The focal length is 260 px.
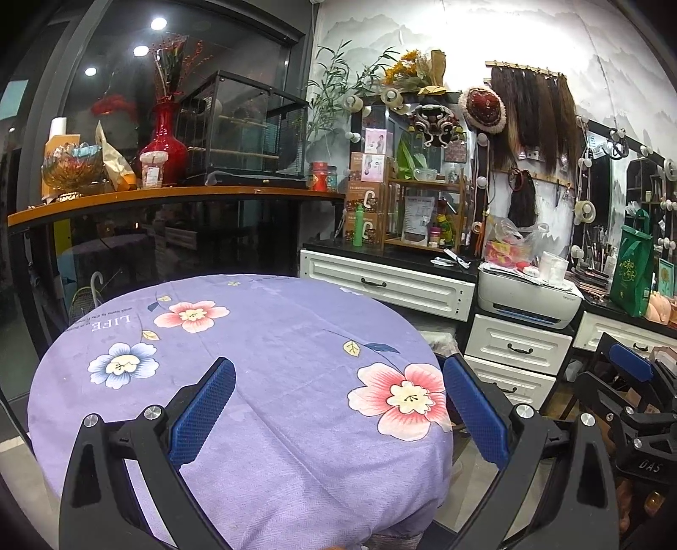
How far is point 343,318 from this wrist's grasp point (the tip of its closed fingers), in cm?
41.3

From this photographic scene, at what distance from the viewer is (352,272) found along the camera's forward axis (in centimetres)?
109.8

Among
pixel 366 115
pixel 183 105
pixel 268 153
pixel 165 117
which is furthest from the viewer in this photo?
pixel 268 153

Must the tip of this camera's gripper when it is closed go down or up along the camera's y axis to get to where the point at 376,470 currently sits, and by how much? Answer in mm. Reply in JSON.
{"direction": "down", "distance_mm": 148}

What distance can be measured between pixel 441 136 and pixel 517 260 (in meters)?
0.69

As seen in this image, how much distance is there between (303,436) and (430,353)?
0.27 m

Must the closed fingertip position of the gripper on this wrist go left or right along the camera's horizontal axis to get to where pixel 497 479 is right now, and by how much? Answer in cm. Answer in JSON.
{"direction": "right", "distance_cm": 3.9}

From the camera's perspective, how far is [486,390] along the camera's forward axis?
0.08m

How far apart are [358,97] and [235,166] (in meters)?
0.82

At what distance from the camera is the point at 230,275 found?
2.509ft

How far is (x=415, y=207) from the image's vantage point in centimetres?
112.5

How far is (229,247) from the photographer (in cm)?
174.4

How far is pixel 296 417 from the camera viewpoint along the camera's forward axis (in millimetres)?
272

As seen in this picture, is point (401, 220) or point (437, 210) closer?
point (437, 210)

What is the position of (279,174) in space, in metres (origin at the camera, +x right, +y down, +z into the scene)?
(-0.288, -0.519, 1.142)

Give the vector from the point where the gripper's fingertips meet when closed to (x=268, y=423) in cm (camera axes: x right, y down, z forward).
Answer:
(-8.1, 12.4, 12.5)

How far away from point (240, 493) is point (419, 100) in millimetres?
1521

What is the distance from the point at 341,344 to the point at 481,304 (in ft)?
2.15

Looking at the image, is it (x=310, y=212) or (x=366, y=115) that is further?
(x=310, y=212)

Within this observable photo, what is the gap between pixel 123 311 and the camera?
0.45 meters

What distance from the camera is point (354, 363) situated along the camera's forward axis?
0.39 meters

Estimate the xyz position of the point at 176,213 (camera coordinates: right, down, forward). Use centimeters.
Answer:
(-165.3, -71.1, 218.7)

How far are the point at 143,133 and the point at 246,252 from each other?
3.772ft

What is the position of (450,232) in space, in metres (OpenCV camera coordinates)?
(0.517, -0.241, 1.121)

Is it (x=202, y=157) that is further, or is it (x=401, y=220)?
(x=401, y=220)

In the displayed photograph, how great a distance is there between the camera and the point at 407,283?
979mm

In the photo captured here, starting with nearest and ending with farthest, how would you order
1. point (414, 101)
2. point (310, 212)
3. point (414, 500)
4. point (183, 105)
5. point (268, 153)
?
point (414, 500) → point (183, 105) → point (414, 101) → point (268, 153) → point (310, 212)
